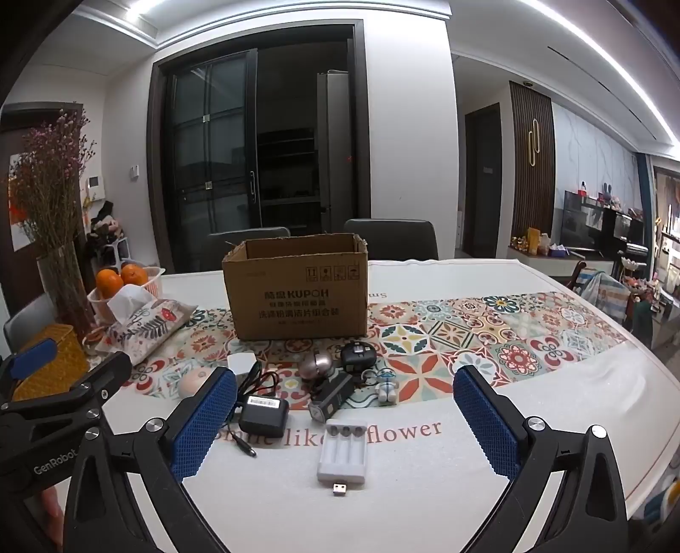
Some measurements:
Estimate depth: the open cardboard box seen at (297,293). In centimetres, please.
39.8 centimetres

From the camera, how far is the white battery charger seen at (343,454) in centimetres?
23.3 centimetres

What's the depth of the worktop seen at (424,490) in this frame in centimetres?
19.2 centimetres

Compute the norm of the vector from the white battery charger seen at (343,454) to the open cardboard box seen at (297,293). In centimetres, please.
24.4 centimetres

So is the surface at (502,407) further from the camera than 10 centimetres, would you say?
no

